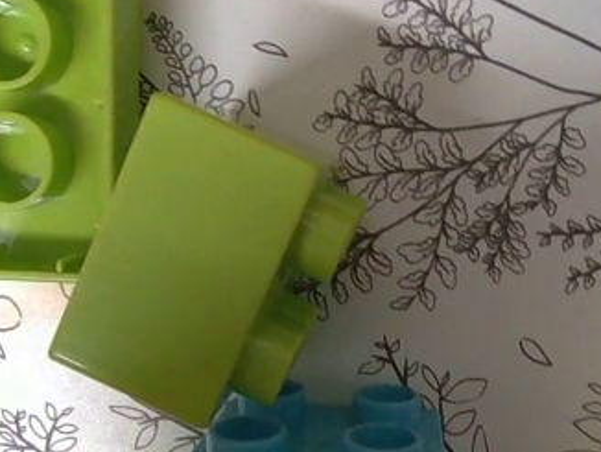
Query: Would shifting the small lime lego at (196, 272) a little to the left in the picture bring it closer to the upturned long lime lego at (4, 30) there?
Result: Yes
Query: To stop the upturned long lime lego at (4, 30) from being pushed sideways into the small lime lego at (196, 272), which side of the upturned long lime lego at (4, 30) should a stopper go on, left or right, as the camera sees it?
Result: Right
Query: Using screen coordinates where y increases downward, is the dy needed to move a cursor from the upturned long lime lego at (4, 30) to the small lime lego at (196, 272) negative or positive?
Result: Positive
